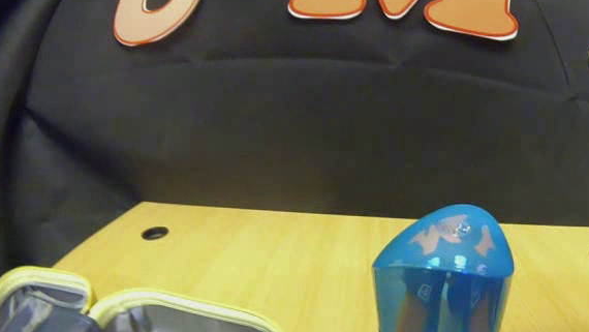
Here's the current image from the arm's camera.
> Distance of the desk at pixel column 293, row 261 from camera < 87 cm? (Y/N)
Y
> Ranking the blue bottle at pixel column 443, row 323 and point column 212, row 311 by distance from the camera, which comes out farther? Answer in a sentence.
Between the blue bottle at pixel column 443, row 323 and point column 212, row 311, the one lying at greater depth is point column 212, row 311.
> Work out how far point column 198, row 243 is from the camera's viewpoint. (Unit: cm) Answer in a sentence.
Point column 198, row 243 lies at roughly 55.8 cm from the camera.
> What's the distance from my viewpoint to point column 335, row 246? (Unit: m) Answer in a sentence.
Point column 335, row 246 sits 0.527 m from the camera.
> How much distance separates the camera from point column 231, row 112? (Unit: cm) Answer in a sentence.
From the lens, point column 231, row 112 is about 62.4 cm away.
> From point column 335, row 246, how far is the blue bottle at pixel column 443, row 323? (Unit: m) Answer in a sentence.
The distance from point column 335, row 246 to the blue bottle at pixel column 443, row 323 is 0.464 m.
